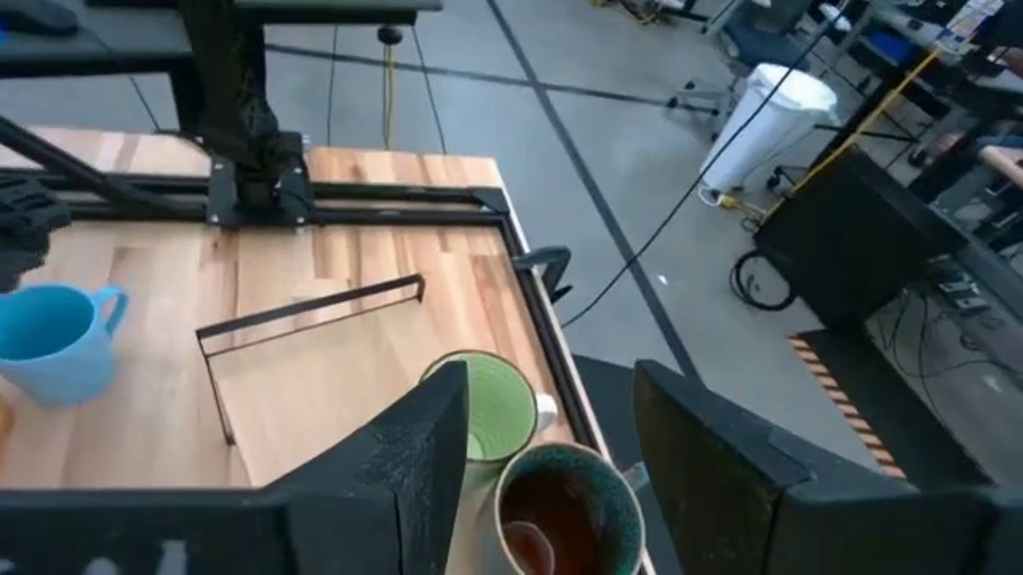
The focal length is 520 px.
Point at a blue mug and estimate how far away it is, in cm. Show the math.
Position in the image: (55, 328)
Edges: (63, 286), (63, 404)
Size in the image = 404 − 286 = 118 px
Actual size ≈ 11.9 cm
Distance from the camera = focal length × actual size / size in the image = 520 × 11.9 / 118 = 52.4 cm
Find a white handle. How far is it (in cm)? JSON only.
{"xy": [545, 401], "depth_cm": 40.7}
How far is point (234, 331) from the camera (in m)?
0.427
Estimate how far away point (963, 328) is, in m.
2.199
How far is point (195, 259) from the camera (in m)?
0.660
